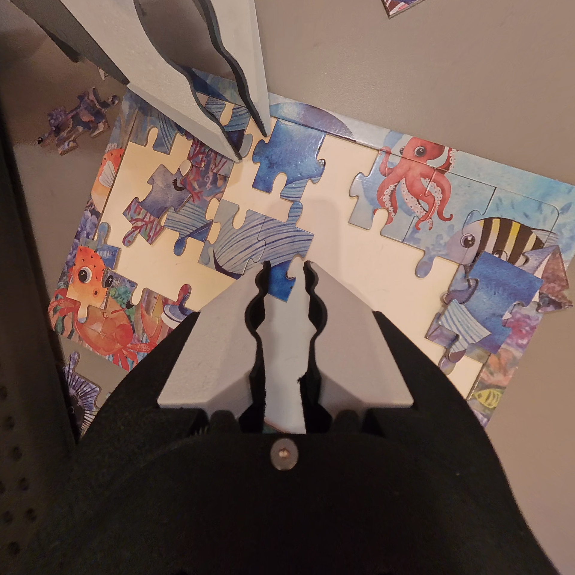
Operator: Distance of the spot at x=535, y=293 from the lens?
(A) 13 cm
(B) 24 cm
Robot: A
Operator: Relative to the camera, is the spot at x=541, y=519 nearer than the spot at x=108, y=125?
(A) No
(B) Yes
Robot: B
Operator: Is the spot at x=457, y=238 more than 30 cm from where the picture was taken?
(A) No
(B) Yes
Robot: A
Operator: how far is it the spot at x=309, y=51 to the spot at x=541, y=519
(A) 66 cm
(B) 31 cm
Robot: B
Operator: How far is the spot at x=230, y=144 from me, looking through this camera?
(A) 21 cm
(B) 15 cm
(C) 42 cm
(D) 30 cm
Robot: B
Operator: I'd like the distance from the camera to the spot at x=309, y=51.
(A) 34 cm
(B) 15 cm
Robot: B
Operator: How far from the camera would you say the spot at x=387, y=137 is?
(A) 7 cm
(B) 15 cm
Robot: B
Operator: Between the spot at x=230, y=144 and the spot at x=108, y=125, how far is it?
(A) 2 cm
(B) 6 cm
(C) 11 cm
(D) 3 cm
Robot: C
